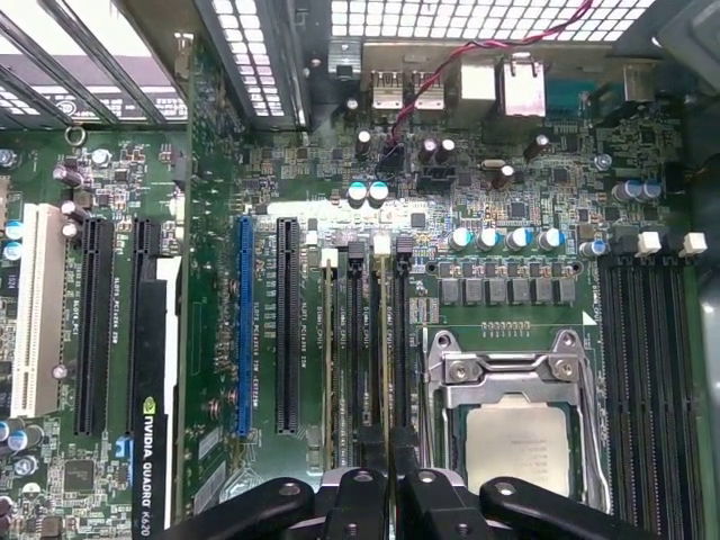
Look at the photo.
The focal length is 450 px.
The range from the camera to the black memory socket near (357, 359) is 19.1 centimeters.
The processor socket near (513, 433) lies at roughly 18.5 centimeters from the camera.
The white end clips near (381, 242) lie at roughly 18.0 centimeters from the camera.
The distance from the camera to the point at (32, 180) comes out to 19.5 centimeters.
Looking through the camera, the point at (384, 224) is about 20.0 centimeters away.
